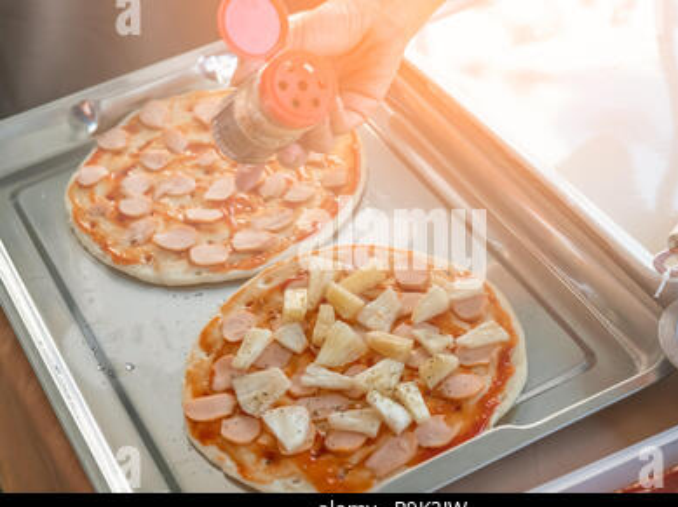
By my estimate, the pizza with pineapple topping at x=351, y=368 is twenty-seven inches from the camera.
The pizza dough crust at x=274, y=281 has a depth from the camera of twenty-eight inches.
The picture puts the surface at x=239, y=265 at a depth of twenty-nine inches.
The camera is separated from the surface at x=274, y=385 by twenty-six inches.
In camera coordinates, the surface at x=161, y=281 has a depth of twenty-nine inches.
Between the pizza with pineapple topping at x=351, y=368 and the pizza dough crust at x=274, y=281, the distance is three inches.
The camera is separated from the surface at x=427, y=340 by twenty-seven inches.
